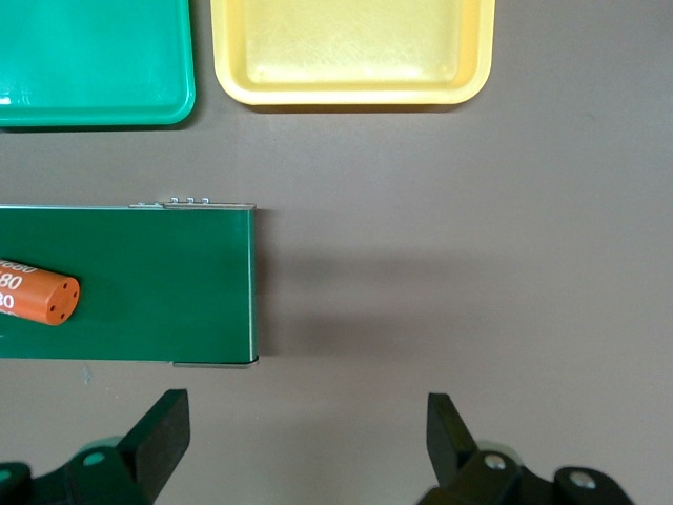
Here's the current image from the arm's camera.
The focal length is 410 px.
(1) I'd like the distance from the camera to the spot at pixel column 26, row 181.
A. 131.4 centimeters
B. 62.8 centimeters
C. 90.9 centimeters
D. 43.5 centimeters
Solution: D.
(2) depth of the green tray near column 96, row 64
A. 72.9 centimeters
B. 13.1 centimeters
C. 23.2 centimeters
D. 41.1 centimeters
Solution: D.
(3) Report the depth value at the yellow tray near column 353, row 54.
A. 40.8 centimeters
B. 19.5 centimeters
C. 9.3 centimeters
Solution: A.
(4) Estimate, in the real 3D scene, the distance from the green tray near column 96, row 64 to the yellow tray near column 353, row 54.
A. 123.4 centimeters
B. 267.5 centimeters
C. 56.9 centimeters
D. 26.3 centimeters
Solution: D.
